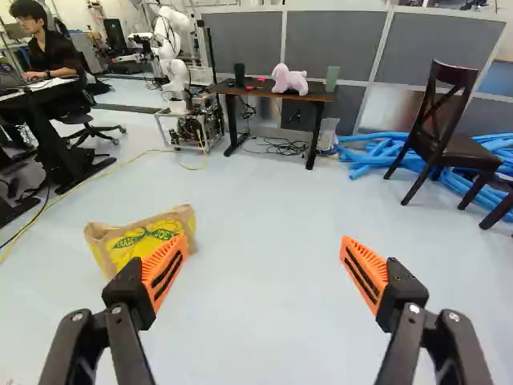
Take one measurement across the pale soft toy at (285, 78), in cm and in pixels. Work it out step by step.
Actual size ≈ 26.0 cm
Endpoints: (272, 77), (306, 81)
Size in pixels = √((306 − 272)² + (81 − 77)²) = 34 px
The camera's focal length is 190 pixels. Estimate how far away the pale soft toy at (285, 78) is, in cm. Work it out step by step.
Distance = focal length × actual size / size in pixels = 190 × 26.0 / 34 = 145.3 cm
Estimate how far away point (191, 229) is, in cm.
106.9
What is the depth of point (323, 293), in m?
0.947
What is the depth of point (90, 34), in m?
5.164
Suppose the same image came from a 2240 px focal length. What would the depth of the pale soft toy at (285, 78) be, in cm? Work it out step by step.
Distance = focal length × actual size / size in pixels = 2240 × 26.0 / 34 = 1712.9 cm
